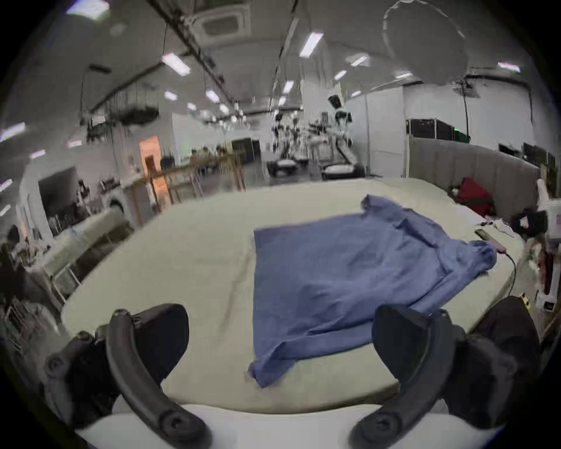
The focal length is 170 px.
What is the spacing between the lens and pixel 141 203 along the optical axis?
1.96 m

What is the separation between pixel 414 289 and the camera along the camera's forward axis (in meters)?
0.25

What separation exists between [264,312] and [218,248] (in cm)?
30.4

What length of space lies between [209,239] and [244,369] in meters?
0.48

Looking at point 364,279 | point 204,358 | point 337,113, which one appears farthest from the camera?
point 337,113

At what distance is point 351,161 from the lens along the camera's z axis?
2449mm

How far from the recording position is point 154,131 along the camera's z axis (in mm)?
4847

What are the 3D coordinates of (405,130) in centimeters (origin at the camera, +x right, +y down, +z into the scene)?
(201.6, -153.3, 188.7)

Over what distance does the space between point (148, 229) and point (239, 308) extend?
880mm

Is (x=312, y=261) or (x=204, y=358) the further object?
(x=312, y=261)

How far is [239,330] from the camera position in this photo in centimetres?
25.9

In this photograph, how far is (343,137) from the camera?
86.96 inches

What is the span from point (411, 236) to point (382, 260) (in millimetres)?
164

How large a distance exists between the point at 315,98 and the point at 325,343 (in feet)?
21.04

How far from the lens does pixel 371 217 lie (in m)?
0.55

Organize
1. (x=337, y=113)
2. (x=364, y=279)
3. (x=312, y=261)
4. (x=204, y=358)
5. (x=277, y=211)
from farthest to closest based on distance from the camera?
(x=337, y=113) > (x=277, y=211) > (x=312, y=261) > (x=364, y=279) > (x=204, y=358)

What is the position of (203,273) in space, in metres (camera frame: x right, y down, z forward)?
(-0.211, 0.133, 0.412)

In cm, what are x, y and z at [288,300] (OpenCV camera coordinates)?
(1.5, 14.9, 30.7)

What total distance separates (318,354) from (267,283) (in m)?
0.19

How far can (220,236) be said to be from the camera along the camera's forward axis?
59.9 centimetres

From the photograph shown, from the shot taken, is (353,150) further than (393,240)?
Yes

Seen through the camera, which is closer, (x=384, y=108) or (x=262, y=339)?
(x=262, y=339)

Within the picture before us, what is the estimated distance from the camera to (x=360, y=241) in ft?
1.42
